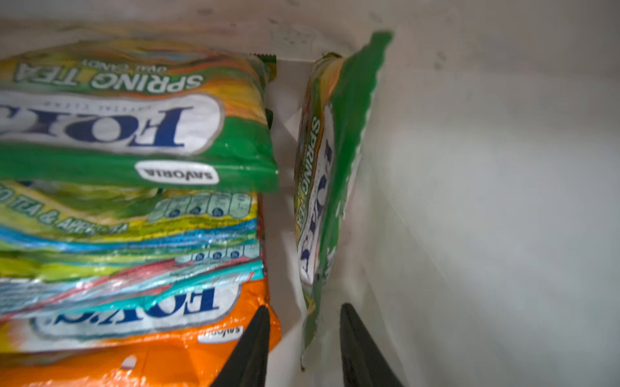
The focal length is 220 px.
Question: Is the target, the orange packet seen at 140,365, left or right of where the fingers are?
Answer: Left.

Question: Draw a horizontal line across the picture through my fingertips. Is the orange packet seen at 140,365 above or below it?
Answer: Below.

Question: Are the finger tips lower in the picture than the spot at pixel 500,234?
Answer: Yes.

